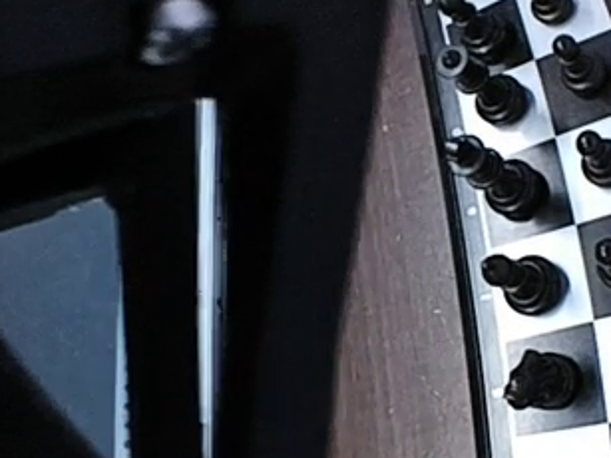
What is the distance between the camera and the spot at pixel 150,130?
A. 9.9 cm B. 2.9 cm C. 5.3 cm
A
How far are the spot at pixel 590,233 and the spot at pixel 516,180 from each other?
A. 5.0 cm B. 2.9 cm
B
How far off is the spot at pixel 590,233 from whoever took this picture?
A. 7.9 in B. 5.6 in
A
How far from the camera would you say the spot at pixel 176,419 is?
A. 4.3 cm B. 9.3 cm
B
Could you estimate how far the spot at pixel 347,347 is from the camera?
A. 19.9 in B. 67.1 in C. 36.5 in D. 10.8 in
D
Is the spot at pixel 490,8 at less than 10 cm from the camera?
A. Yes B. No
B
